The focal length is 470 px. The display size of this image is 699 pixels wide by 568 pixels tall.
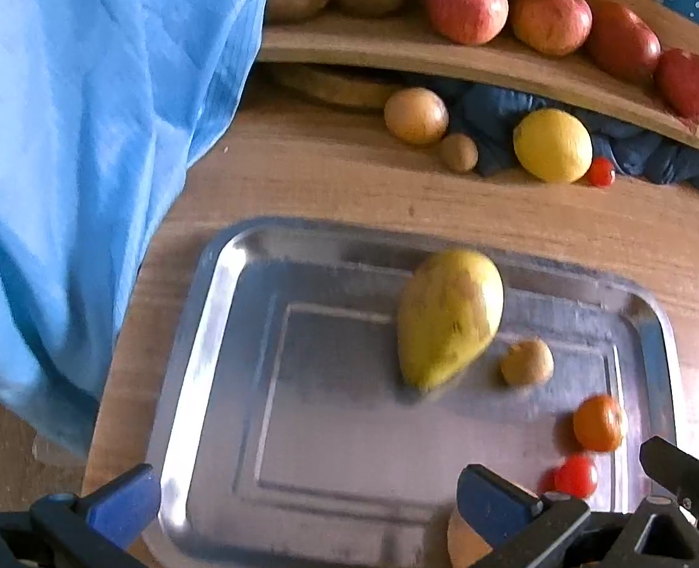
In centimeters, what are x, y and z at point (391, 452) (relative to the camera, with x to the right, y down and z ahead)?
(2.1, 8.1, 21.6)

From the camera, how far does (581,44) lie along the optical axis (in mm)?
296

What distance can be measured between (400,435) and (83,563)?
0.180m

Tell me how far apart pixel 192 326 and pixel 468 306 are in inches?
5.38

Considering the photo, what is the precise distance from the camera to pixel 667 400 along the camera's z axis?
0.229m

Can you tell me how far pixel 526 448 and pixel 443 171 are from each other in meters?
0.195

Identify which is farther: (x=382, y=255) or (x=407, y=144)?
(x=407, y=144)

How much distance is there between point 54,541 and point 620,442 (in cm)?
24.9

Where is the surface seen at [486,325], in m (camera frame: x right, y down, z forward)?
(0.064, 0.018, 0.212)

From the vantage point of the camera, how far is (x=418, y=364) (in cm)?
21.5

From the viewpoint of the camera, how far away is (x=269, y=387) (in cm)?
22.9

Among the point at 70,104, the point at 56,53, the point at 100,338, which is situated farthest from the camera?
the point at 100,338

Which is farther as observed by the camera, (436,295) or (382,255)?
(382,255)

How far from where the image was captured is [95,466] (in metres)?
0.197

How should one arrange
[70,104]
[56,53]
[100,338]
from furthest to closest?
[100,338] > [70,104] > [56,53]

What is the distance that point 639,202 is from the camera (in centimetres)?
33.1

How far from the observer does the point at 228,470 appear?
0.204 metres

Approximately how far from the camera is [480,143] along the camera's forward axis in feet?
1.064

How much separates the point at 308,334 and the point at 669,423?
22.3cm

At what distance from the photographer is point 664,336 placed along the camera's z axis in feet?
0.813

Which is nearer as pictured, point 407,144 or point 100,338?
point 100,338

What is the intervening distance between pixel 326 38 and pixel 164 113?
4.90 inches

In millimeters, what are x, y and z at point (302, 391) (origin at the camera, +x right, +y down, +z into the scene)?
(-23, 54, 229)
